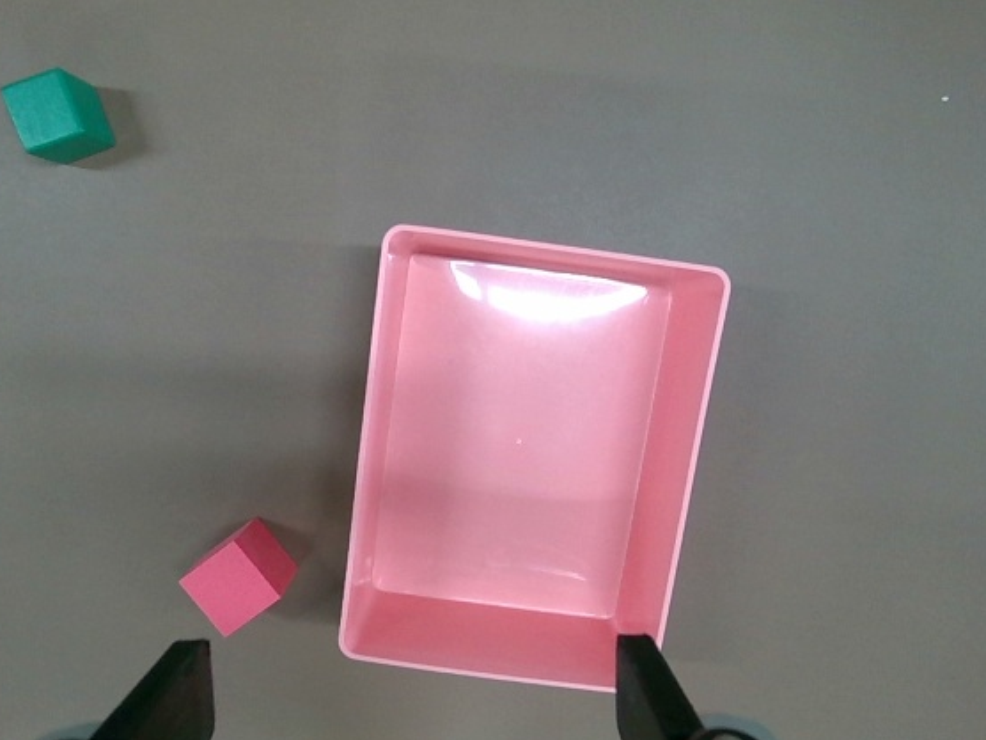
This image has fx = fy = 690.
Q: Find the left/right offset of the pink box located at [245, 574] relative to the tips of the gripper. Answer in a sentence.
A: Lining my fingers up with the pink box located at [245, 574] takes a sideways move of 157 mm to the left.
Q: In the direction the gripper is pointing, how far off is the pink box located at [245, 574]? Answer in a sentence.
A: Moving straight along its axis, the tool tip reaches the level of the pink box located at [245, 574] after 373 mm.
